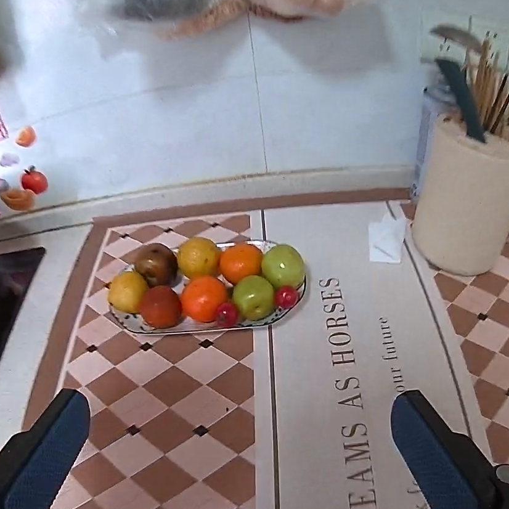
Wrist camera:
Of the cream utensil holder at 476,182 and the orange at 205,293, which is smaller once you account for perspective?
The orange
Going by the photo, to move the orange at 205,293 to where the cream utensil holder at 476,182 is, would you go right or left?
Right
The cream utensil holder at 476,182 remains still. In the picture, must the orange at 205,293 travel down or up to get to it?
Up
